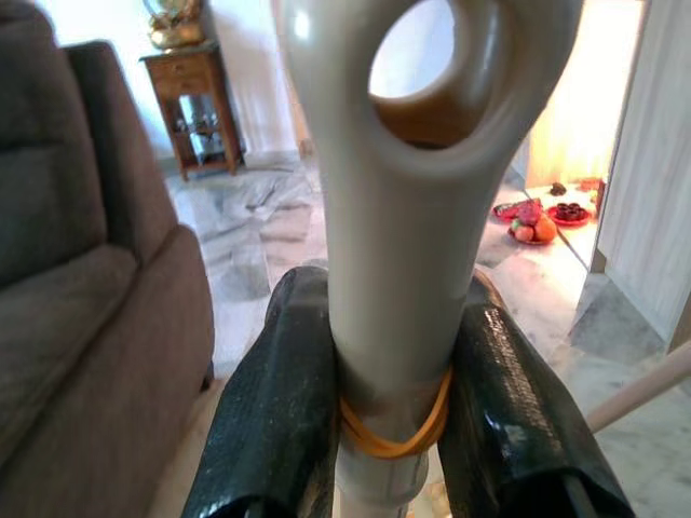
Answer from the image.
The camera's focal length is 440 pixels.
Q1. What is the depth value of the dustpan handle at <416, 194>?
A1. 62 mm

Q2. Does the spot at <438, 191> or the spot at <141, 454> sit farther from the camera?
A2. the spot at <141, 454>

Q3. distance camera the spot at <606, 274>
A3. 1367 mm

